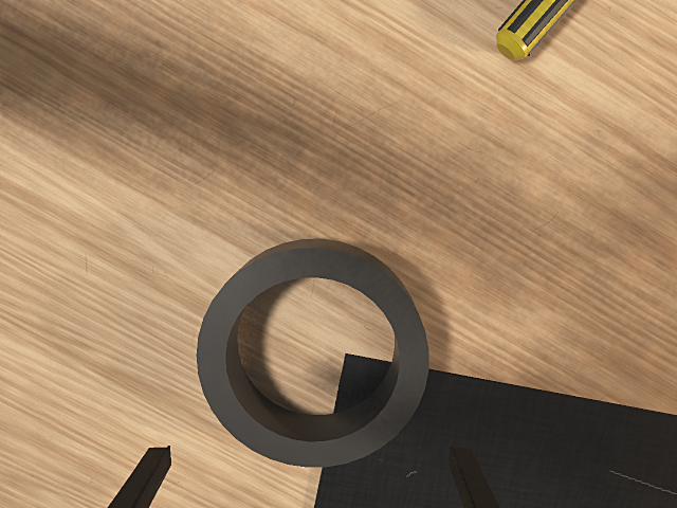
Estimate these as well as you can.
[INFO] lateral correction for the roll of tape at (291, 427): Left
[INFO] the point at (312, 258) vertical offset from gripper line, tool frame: Up 5.1 cm
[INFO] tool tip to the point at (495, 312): 12.2 cm
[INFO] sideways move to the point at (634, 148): Right 14.1 cm
